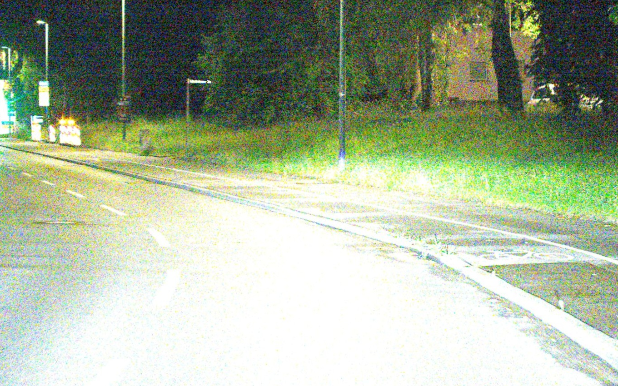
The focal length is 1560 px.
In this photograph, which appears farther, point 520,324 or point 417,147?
point 417,147

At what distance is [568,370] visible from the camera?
31.6 feet

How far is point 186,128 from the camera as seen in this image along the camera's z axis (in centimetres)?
6730

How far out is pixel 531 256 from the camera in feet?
53.8

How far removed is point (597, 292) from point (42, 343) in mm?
5075

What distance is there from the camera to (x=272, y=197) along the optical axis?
91.9 ft

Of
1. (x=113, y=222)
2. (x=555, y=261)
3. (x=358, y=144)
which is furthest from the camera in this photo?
(x=358, y=144)

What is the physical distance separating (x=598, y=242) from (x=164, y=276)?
580cm

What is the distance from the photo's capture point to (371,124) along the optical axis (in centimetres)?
4465

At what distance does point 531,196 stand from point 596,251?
8728mm

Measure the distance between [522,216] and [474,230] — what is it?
2.48 meters

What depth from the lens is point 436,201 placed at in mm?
25492

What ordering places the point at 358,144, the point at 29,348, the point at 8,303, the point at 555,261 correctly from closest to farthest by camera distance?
the point at 29,348
the point at 8,303
the point at 555,261
the point at 358,144

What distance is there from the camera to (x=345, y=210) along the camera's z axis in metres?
23.9

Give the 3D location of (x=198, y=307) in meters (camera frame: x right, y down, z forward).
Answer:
(-0.86, 0.88, 12.14)

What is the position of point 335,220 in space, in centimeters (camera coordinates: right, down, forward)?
(39, 41, 2271)

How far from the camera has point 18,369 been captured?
9031mm

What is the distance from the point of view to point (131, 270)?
14613mm

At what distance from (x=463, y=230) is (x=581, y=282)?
5.94 meters

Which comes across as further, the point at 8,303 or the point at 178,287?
the point at 178,287

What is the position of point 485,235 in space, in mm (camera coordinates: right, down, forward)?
(2144, 513, 18853)

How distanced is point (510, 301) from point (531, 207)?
36.2 feet

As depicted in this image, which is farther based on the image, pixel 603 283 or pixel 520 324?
pixel 603 283
